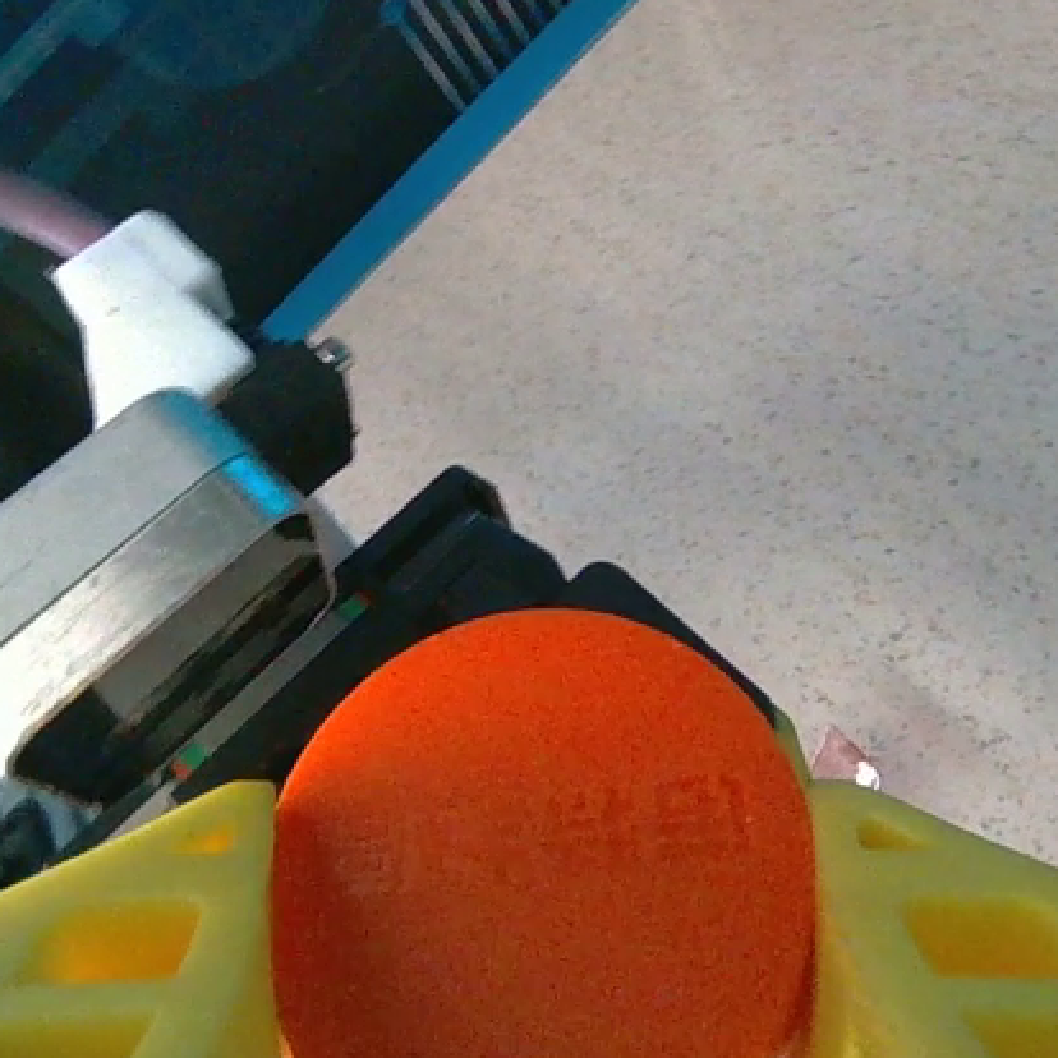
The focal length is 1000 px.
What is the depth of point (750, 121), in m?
0.602
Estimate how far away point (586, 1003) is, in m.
0.071
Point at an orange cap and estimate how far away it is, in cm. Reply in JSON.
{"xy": [543, 852], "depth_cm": 7.7}
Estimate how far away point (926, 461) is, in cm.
44.0
